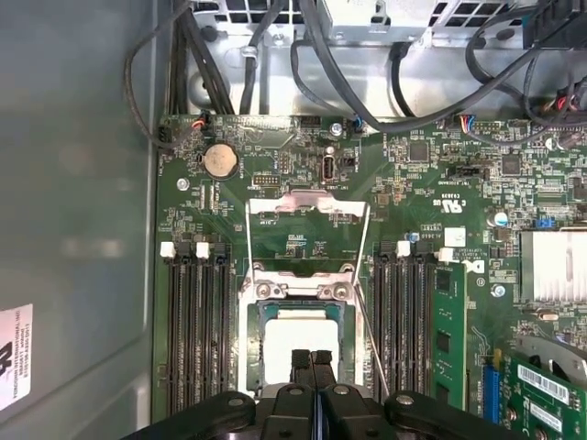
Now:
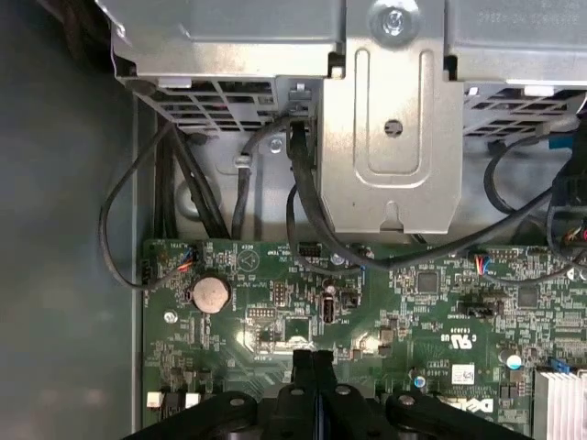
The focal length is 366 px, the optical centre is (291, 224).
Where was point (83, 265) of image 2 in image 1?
[111, 90]
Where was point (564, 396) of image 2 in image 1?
[549, 252]
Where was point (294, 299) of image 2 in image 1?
[297, 167]
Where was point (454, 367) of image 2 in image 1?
[446, 230]
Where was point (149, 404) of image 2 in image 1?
[162, 254]
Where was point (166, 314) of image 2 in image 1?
[179, 182]
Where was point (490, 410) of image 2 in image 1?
[481, 271]
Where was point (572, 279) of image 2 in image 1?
[551, 148]
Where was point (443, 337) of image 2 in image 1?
[435, 202]
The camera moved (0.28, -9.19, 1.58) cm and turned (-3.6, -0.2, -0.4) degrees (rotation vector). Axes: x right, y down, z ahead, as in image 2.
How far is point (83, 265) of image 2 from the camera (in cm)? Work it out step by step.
In image 1: (111, 90)
Lens distortion: small
Corrected for the turn = (111, 90) rotated by (3.6, 0.2, 0.4) degrees = (109, 62)
Parallax in y = 62 − 265 = -203 px
Pixels from centre = 62 − 224 = -162 px
Depth = (focal length × move down − pixels from centre × move ahead) ÷ parallax = (366 × (-9.19) − (-162) × 1.58) ÷ (-203) = (-3363.54 − (-255.96)) ÷ (-203) = -3107.58 ÷ (-203) = 15.3 cm
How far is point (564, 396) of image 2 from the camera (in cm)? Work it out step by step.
In image 1: (549, 252)
Lens distortion: small
Corrected for the turn = (549, 252) rotated by (3.6, 0.2, 0.4) degrees = (550, 231)
Parallax in y = 231 − 396 = -165 px
Pixels from centre = 231 − 224 = 7 px
Depth = (focal length × move down − pixels from centre × move ahead) ÷ parallax = (366 × (-9.19) − 7 × 1.58) ÷ (-165) = (-3363.54 − 11.06) ÷ (-165) = -3374.6 ÷ (-165) = 20.5 cm
